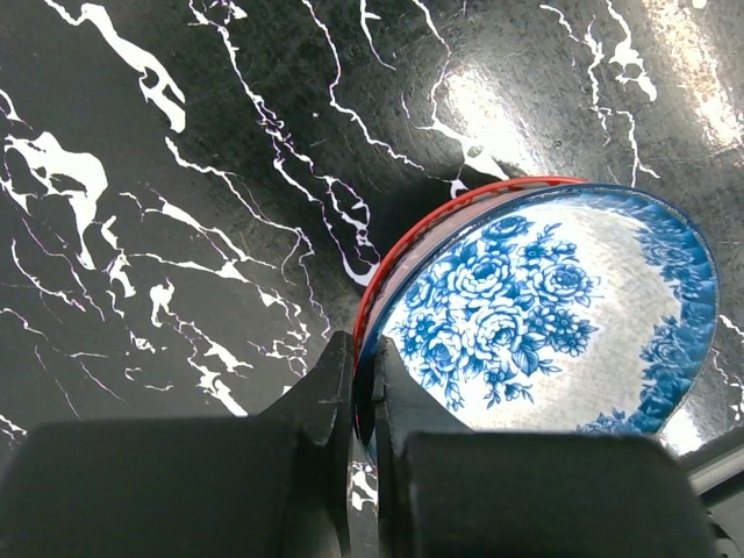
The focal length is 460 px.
How far is the round patterned bowl located at (559, 310) laterally from where the fingertips are? Roughly is fine. Don't use digits.

Right: seven centimetres

The round patterned bowl located at (559, 310) — how far ahead of the fingertips along the approach axis? Roughly is fine. Don't use digits.

Two centimetres

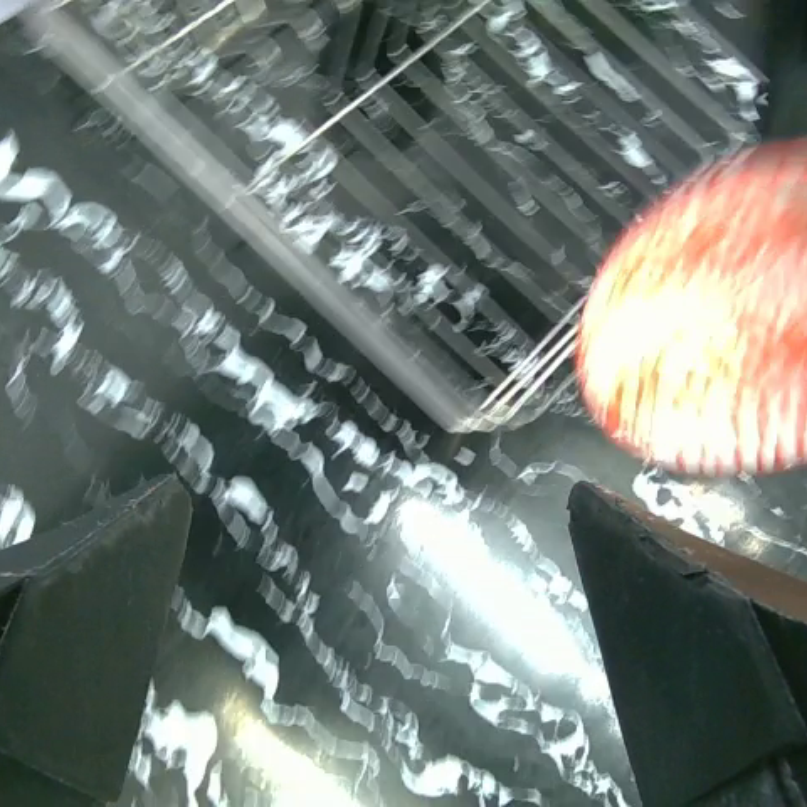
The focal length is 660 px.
How far is the dish rack located at (432, 163) laterally from where the fingertips are? Roughly is fine. Don't use digits.

Right: three centimetres

The dish rack located at (432, 163) — how far ahead of the fingertips along the approach axis? Roughly is fine. Don't use digits.

Thirty-four centimetres

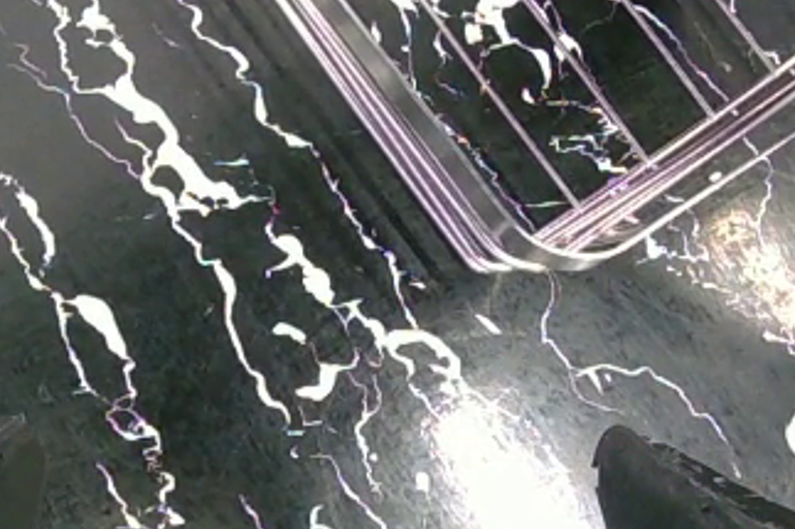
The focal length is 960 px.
How far is the dish rack located at (574, 8) laterally from where the fingertips are? Roughly is fine. Don't use digits.

Right: nine centimetres

The dish rack located at (574, 8) — how far ahead of the fingertips along the approach axis? Roughly is fine. Don't use digits.

Twenty-four centimetres

